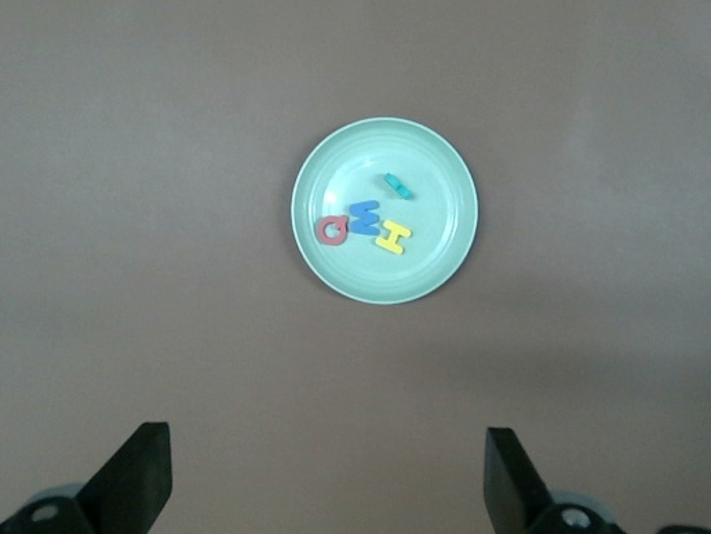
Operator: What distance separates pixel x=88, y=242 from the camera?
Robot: 60.1 cm
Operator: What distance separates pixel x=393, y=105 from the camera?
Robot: 58.8 cm
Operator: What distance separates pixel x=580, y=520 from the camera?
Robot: 10.4 cm
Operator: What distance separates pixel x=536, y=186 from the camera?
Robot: 59.4 cm
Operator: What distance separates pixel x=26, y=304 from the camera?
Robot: 60.7 cm
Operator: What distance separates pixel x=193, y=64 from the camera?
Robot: 58.5 cm
